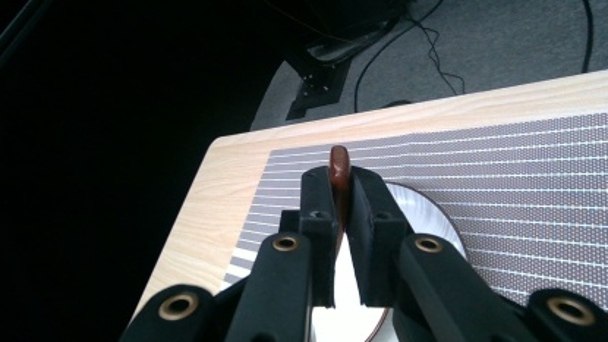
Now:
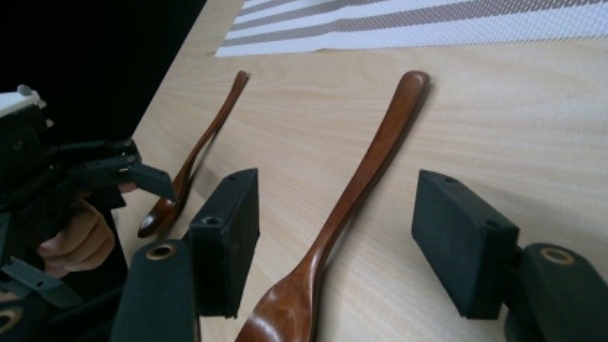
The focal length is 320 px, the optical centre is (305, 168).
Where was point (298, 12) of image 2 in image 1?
out of view
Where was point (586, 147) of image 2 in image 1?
out of view
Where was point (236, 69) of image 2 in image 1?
out of view
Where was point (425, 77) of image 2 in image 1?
out of view
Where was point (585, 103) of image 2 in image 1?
out of view
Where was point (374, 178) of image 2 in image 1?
out of view
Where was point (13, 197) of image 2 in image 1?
out of view
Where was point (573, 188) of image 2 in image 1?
out of view
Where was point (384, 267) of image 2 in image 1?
out of view
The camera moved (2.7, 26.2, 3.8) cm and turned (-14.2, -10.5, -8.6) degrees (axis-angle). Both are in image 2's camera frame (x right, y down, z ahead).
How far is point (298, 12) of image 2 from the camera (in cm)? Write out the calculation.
In image 1: out of view, so can't triangulate
Depth ≈ 29.2 cm
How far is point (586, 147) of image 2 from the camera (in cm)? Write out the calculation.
In image 1: out of view, so can't triangulate
Depth ≈ 10.4 cm
